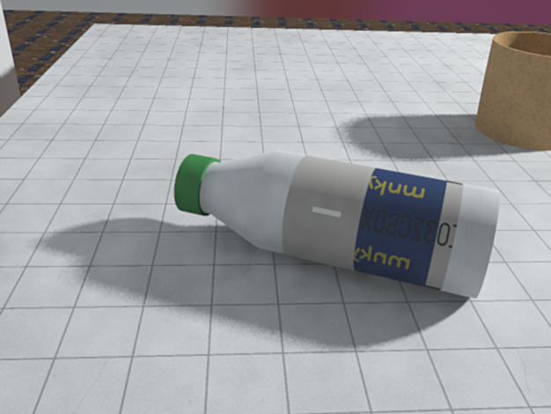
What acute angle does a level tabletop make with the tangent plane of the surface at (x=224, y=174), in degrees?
38°
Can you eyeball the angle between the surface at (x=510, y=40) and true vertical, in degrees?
0°
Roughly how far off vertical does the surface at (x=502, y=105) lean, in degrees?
2°
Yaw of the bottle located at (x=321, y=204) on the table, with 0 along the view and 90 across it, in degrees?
72°
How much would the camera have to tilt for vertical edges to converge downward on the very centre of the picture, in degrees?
59°
